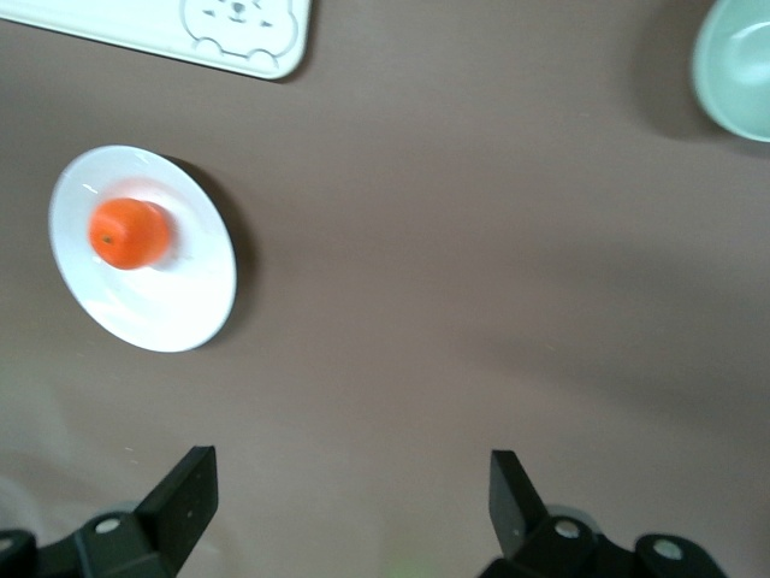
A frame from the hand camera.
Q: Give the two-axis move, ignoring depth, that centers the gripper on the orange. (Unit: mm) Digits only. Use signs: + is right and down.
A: (-245, -81)
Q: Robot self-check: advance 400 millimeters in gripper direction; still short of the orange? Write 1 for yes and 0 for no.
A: 0
